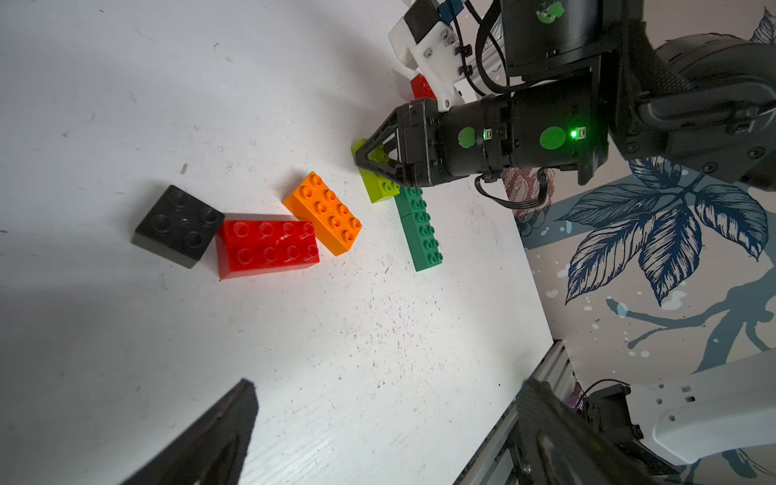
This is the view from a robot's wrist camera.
- How far are the tips of the gripper jaws from the glossy black square brick @ (x=176, y=229)? Roughly is fine. Spell it out.
- fourteen centimetres
- Along the gripper's pointing direction, would the orange brick @ (x=313, y=203) lie beyond a 8 centimetres advance?
- yes
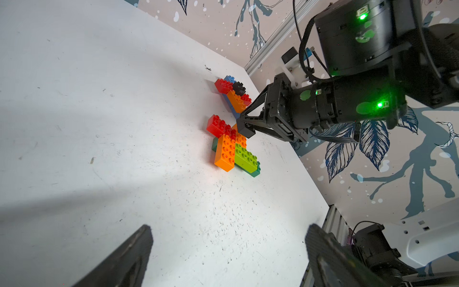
- How far are the tips of the gripper jaws from the orange oblong lego brick @ (x=225, y=153)? Roughly is fine. Spell it out.
- twenty centimetres
